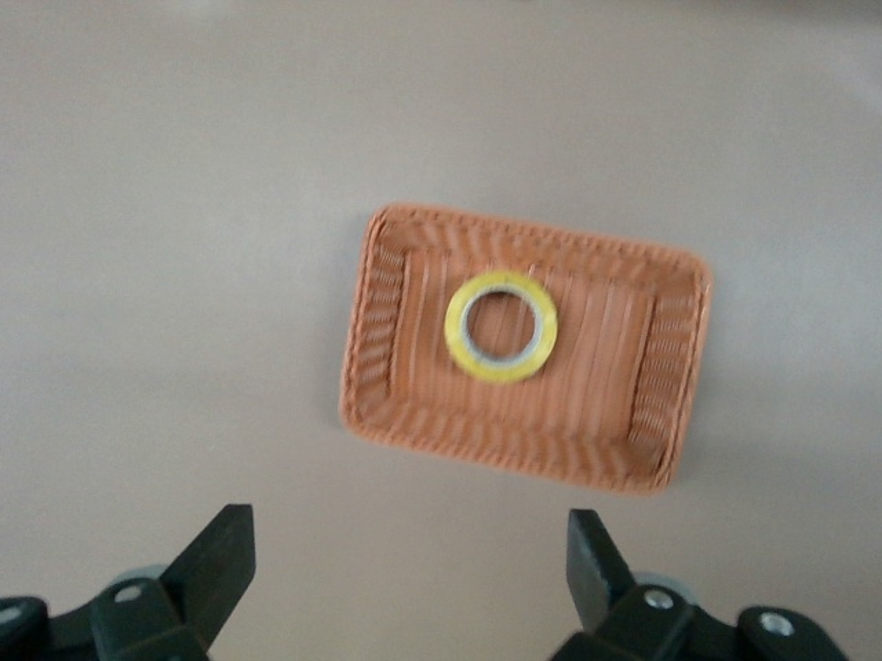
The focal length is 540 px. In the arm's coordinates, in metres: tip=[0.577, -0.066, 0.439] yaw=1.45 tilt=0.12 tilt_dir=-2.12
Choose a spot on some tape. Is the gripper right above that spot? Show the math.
Tape: pixel (488, 368)
Going straight down, the gripper lands at: (478, 375)
Gap right in the picture ≈ 0.013 m
Gap up in the picture ≈ 0.013 m
Picture right, in the arm's axes = (cos(yaw), sin(yaw)) = (cos(1.45), sin(1.45)) = (0.121, 0.993)
Picture up, in the arm's axes = (-sin(yaw), cos(yaw)) = (-0.993, 0.121)
Move = gap right × picture right + gap up × picture up = 0.013 × (0.121, 0.993) + 0.013 × (-0.993, 0.121) = (-0.011, 0.014) m
Goal = tip + move = (0.577, -0.066) + (-0.011, 0.014) = (0.566, -0.052) m
Distance to move = √((-0.011)² + 0.014²) = 0.018 m
Lined up (within 0.02 m)? 0.018 < 0.02, so yes
